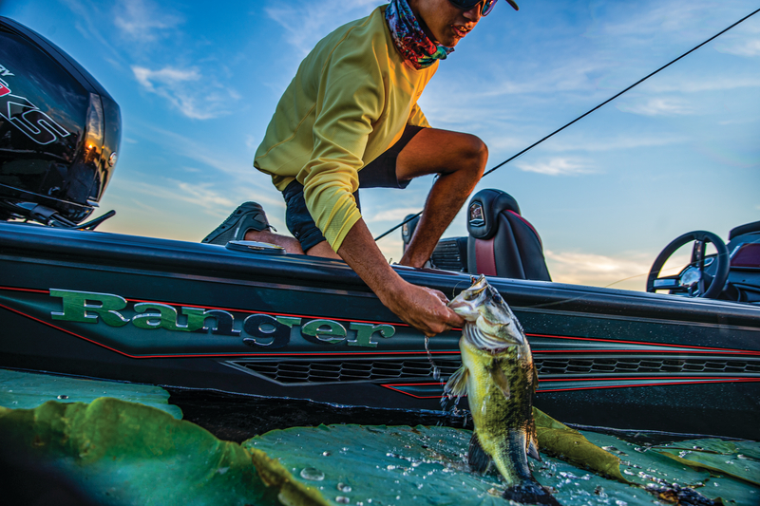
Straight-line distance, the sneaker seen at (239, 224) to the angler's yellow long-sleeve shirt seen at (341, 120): 0.52 meters.
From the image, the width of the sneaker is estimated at 0.09 meters.
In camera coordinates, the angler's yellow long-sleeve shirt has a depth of 1.17 meters.
